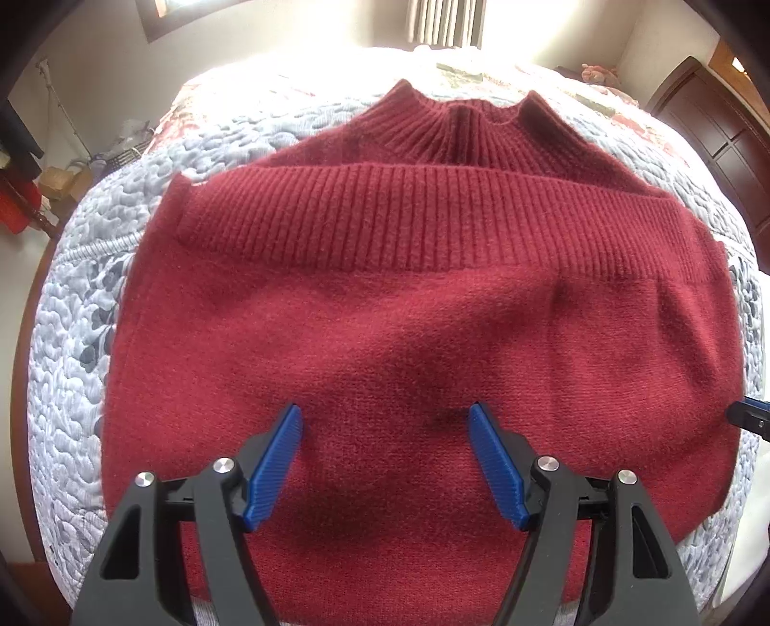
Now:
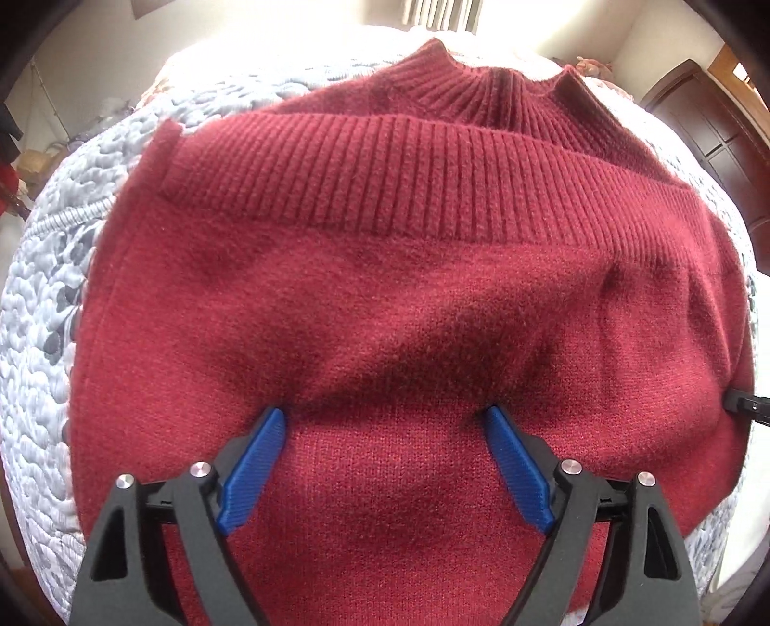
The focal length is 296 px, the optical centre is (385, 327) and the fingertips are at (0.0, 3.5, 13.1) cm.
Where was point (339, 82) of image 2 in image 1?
[321, 131]
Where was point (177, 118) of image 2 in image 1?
[189, 162]
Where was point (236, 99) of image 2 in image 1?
[237, 148]
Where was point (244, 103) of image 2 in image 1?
[243, 153]
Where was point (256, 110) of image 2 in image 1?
[252, 161]
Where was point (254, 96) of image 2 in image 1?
[252, 145]
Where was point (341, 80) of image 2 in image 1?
[324, 128]
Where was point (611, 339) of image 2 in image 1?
[561, 353]
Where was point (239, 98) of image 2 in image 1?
[240, 147]
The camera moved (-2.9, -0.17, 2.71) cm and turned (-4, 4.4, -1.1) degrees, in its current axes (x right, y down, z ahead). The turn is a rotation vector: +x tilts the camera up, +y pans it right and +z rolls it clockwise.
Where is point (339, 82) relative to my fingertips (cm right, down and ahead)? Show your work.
Same point in image 1: (321, 131)
Lens distortion: noticeable, but triangulation still works here
With the camera's turn undone = (321, 131) rotated by (4, -4.4, 1.1) degrees = (297, 94)
Shift in x = 297 - 339 = -42 px
Pixels from centre = 297 - 385 = -88 px
Depth = (focal length · move right - pixels from centre · move ahead) / shift = (296 · (-2.9) - (-88) · 2.71) / (-42) = (-858.4 - (-238.48)) / (-42) = -619.92 / (-42) = 14.8 cm
Right of the camera ≈ -3.1 cm
Down from the camera ≈ -16.7 cm
Offset = (right, down, depth) - fingertips = (-3.1, -16.7, 14.8) - (0.0, 3.5, 13.1) = (-3.1, -20.2, 1.7) cm
If I closed now, would that point be between the fingertips? no
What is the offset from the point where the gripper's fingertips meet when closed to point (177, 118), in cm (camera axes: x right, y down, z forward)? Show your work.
Same point in image 1: (189, 162)
Lens distortion: too large to triangulate
Estimated depth ≈ 14.6 cm
Right of the camera ≈ -16.7 cm
Down from the camera ≈ -16.8 cm
Offset = (right, down, depth) - fingertips = (-16.7, -16.8, 14.6) - (0.0, 3.5, 13.1) = (-16.7, -20.3, 1.5) cm
If I closed now, would that point be between the fingertips? no
